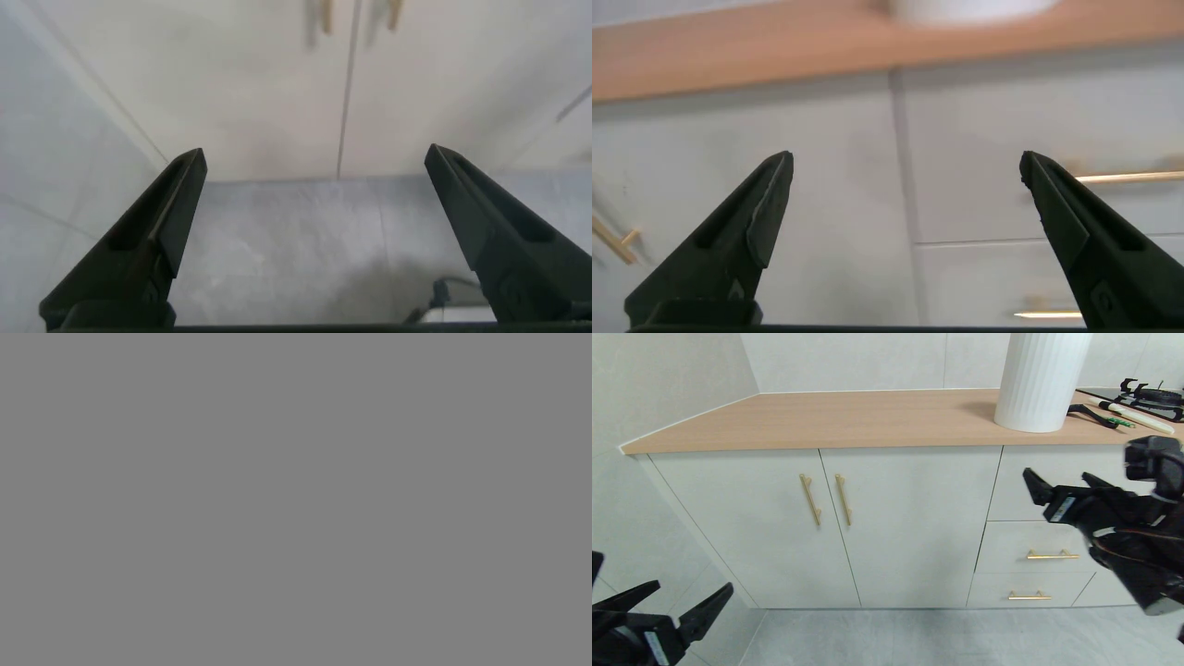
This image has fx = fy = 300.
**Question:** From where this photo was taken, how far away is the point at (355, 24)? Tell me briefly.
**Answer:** 39.8 cm or so.

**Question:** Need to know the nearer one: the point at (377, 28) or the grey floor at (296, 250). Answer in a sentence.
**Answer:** The nearer one is the point at (377, 28).

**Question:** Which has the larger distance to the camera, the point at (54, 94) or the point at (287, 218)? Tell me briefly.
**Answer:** Probably the point at (287, 218).

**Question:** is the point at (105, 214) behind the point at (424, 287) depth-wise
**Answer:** no

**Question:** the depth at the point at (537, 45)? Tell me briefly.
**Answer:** Maybe 43.4 cm.

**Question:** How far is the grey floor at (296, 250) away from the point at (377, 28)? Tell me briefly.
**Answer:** roughly 56.6 cm

